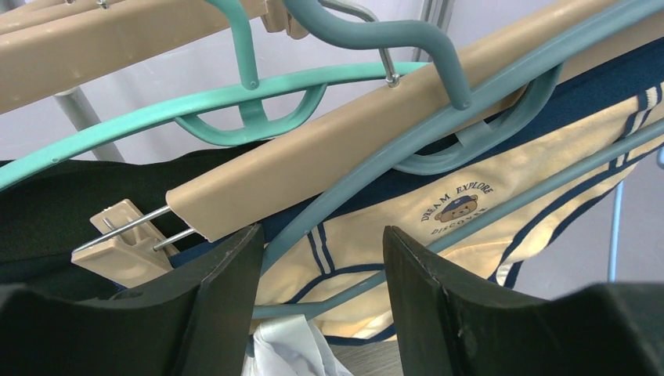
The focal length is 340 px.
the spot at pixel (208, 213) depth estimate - 122 mm
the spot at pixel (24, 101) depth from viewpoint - 159 mm
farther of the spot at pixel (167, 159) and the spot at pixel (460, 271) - the spot at pixel (167, 159)
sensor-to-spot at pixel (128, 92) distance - 443 mm
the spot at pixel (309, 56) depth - 492 mm
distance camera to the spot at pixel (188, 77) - 456 mm
